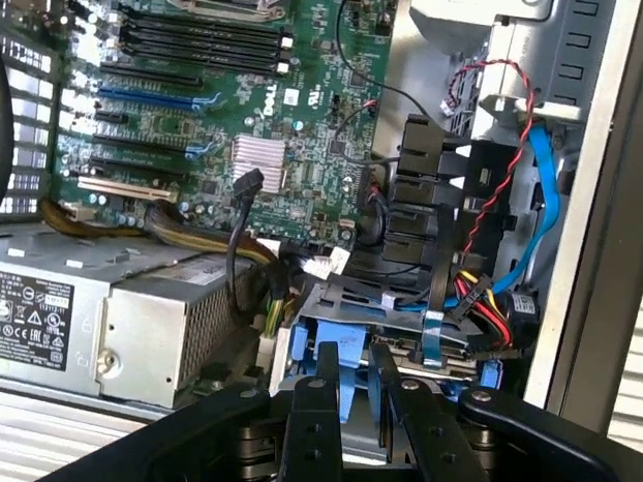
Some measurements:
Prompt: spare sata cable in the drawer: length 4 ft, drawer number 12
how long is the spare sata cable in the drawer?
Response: the spare sata cable is 4 ft long.

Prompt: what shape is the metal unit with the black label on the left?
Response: a rectangular box

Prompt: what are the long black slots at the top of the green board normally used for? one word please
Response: memory

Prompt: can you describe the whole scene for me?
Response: the inside of an open computer case is in view, with a green circuit board at the top and a metal box with a label on the left. bundles of cables run between the parts, and there are blue plastic pieces near the bottom middle. a black gripper reaches in from the bottom edge.

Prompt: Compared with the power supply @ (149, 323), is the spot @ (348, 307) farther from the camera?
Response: Yes.

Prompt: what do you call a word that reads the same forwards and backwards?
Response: it's called a palindrome.

